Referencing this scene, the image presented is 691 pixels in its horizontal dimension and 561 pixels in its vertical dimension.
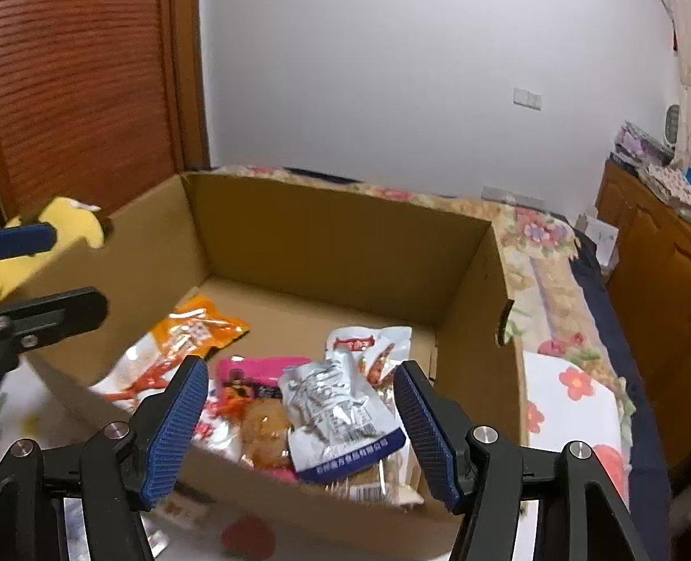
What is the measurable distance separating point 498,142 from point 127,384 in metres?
2.02

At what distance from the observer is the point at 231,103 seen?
1938 mm

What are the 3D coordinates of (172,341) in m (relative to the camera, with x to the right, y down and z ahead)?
(-0.150, 0.055, 0.276)

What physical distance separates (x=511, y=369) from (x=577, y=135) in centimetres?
207.5

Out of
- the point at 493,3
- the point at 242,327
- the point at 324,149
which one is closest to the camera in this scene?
the point at 242,327

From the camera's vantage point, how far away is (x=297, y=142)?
6.633ft

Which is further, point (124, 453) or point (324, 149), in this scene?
point (324, 149)

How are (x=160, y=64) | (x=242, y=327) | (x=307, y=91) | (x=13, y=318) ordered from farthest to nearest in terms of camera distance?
(x=307, y=91)
(x=160, y=64)
(x=242, y=327)
(x=13, y=318)

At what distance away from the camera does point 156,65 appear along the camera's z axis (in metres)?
0.87

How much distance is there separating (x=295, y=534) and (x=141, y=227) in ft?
0.91

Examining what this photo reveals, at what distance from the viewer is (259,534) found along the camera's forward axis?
17.5cm

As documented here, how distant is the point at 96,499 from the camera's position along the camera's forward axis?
4.3cm

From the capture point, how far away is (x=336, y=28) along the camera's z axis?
1544 millimetres

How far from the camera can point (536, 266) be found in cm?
96.2

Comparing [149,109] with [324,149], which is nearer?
[149,109]

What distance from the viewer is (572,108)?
1.47m

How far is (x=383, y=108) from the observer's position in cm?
178.6

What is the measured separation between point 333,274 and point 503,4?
74.66 inches

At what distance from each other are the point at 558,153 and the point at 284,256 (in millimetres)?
1984

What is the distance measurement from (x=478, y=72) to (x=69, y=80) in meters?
1.82

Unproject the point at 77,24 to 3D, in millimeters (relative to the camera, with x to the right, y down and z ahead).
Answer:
(-666, -673, 510)

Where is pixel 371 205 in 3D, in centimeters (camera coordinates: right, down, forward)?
(2.3, -6.3, 29.0)

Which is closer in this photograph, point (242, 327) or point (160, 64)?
point (242, 327)
